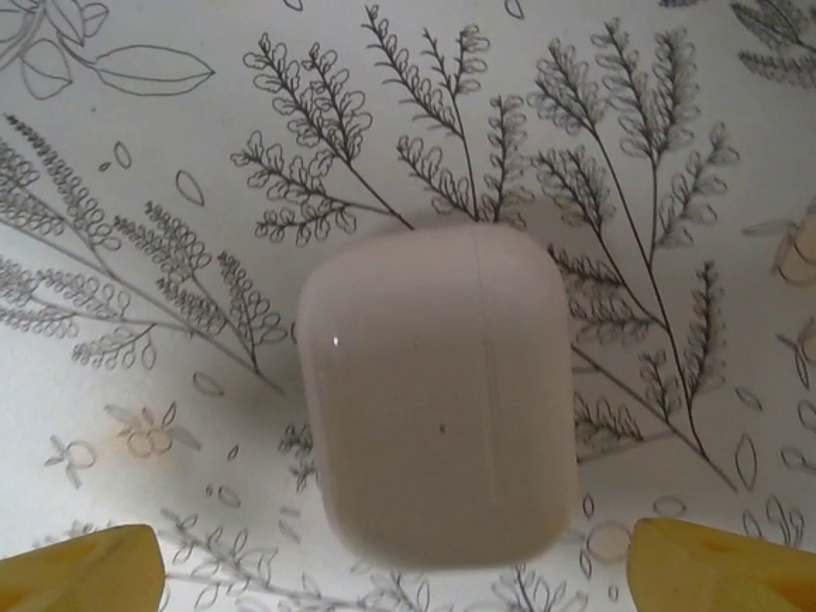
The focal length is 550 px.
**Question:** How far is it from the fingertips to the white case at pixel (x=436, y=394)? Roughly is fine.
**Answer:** 3 cm, roughly.

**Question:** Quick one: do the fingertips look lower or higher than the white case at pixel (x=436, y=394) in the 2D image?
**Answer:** In the 2D image, the fingertips appear lower than the white case at pixel (x=436, y=394).

